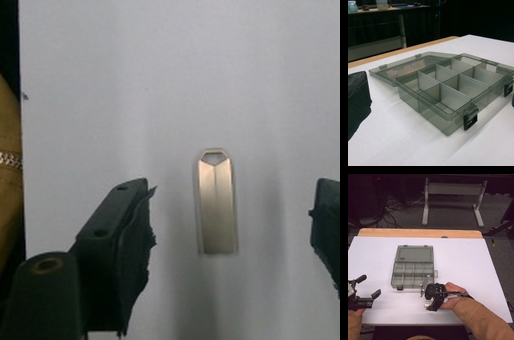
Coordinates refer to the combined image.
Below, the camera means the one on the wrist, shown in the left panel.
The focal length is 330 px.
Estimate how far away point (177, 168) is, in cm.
12.5
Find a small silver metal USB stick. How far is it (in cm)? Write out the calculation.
Position in the image: (218, 201)
Endpoints: (212, 150), (218, 253)
Size in pixels = sqrt((218 - 212)**2 + (253 - 150)**2) = 103 px
Real size ~ 3.8 cm
Depth = focal length * real size / size in pixels = 330 * 3.8 / 103 = 12.2 cm
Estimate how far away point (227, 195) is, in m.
0.122
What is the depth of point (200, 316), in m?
0.125
